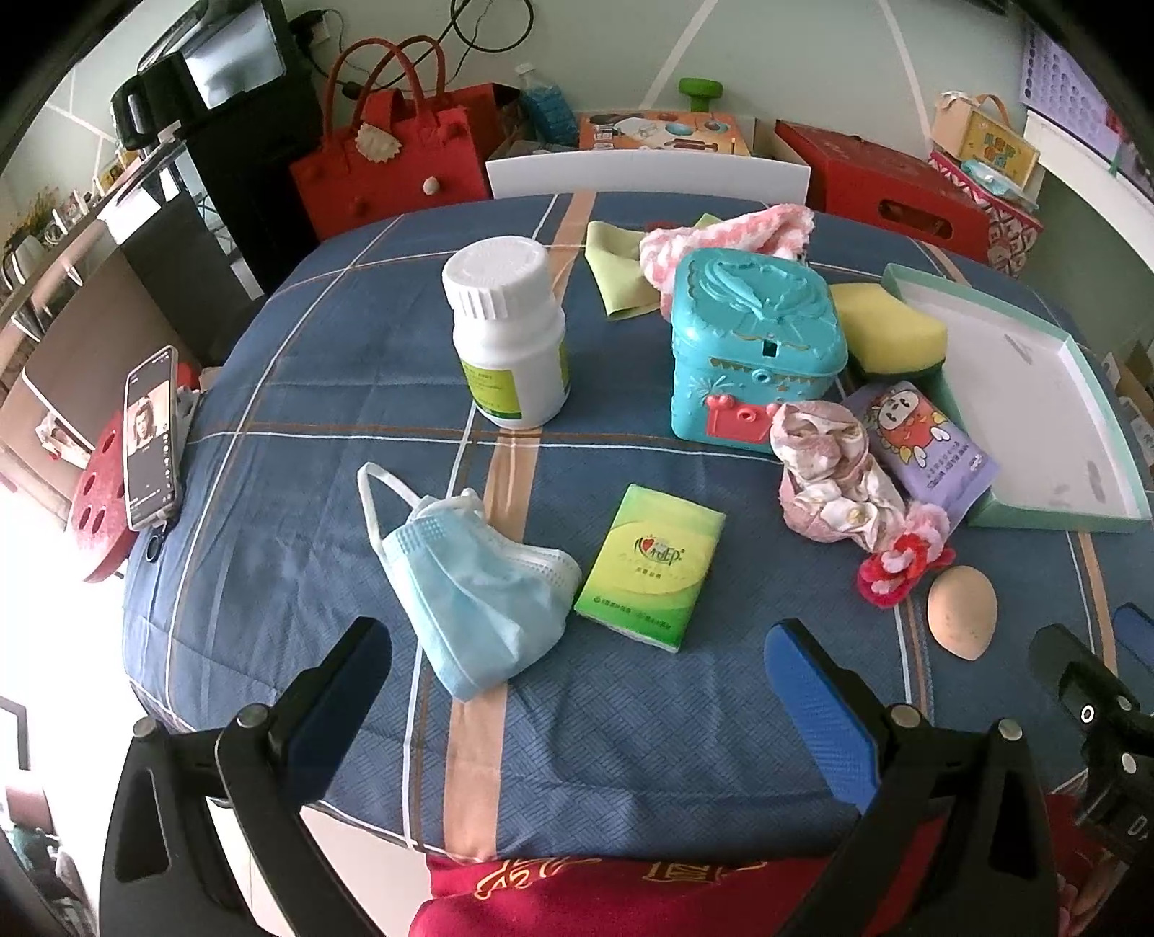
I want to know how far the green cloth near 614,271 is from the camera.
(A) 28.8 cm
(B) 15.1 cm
A
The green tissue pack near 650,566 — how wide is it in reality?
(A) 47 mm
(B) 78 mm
A
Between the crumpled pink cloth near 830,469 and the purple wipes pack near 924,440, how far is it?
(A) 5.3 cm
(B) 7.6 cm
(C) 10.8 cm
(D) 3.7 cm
B
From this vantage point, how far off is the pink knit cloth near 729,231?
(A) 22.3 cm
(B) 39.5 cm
A
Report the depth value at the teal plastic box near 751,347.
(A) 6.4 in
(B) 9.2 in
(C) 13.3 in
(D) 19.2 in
A
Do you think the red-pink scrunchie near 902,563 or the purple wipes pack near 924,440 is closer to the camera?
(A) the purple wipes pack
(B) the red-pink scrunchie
B
